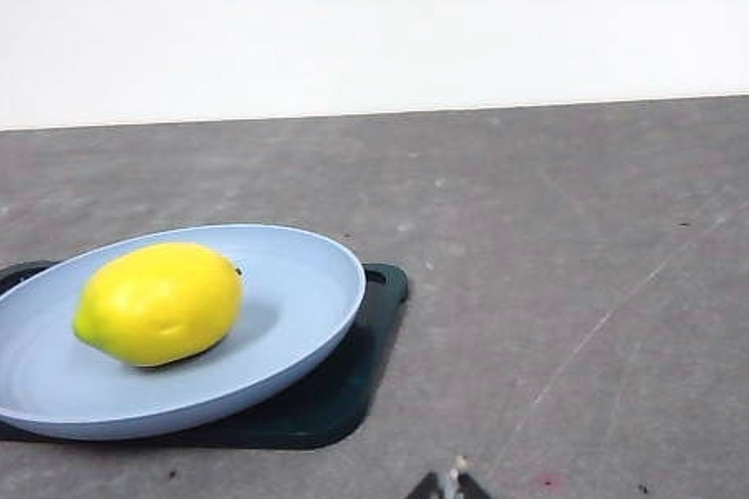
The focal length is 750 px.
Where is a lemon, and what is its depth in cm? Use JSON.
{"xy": [159, 304], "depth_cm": 34.1}
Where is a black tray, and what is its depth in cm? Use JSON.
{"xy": [322, 408], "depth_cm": 34.0}
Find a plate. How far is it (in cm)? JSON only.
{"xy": [20, 365], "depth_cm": 37.4}
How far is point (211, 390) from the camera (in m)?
0.353
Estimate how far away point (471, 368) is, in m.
0.370
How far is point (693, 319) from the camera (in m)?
0.392
